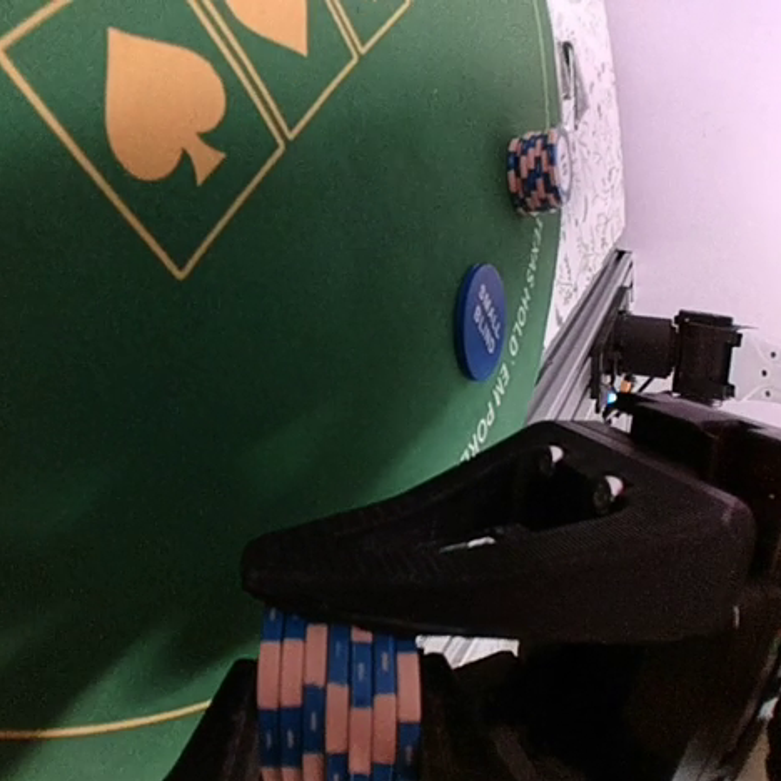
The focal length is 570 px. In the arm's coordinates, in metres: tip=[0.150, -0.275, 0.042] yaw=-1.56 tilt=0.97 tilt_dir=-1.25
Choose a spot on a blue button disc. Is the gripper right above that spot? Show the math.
Blue button disc: pixel (483, 299)
Going straight down, the gripper lands at: (194, 609)
Error right in the image: about 0.147 m
Error up in the image: about 0.063 m
Image right, in the arm's axes = (cos(yaw), sin(yaw)) = (cos(-1.56), sin(-1.56)) = (0.011, -1.000)
Image up, in the arm's axes = (-sin(yaw), cos(yaw)) = (1.000, 0.011)
Move = error right * image right + error up * image up = 0.147 * (0.011, -1.000) + 0.063 * (1.000, 0.011) = (0.065, -0.146) m
Target = tip + move = (0.150, -0.275) + (0.065, -0.146) = (0.215, -0.421) m
Distance to move = sqrt(0.065^2 + (-0.146)^2) = 0.160 m
Lined up (within 0.02 m)? 0.160 >= 0.02, so no
